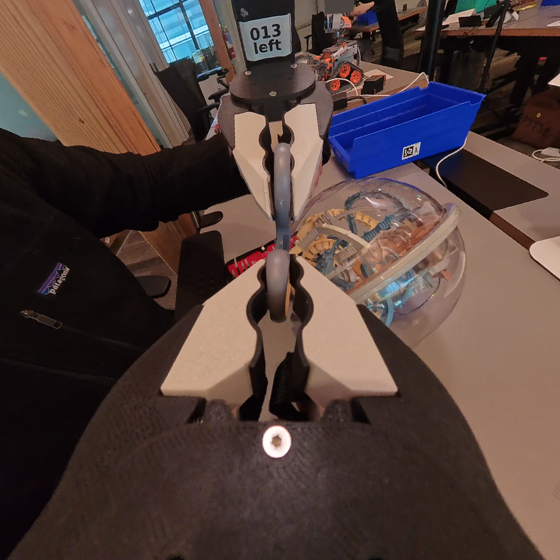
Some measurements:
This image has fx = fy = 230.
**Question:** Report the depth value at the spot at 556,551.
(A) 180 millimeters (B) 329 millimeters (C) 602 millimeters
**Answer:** A

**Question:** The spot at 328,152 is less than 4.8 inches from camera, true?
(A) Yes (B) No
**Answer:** B

